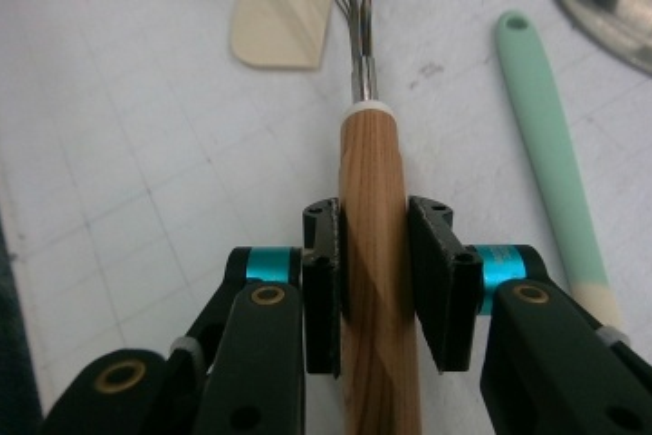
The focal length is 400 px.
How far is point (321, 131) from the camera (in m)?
0.14
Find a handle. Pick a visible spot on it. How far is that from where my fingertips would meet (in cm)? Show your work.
Where the fingertips would meet: at (364, 240), depth ≈ 11.2 cm
Handle: at (379, 368), depth ≈ 7.5 cm
Ahead = object depth − fingertip depth = 7.5 − 11.2 = -3.7 cm
Right of the fingertips ≈ 0.0 cm
Down from the fingertips ≈ 2.3 cm
Distance = √(ahead² + right² + down²) = √((-3.7)² + 0.0² + 2.3²) = 4.4 cm
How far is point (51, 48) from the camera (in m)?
0.17
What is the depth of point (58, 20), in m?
0.18
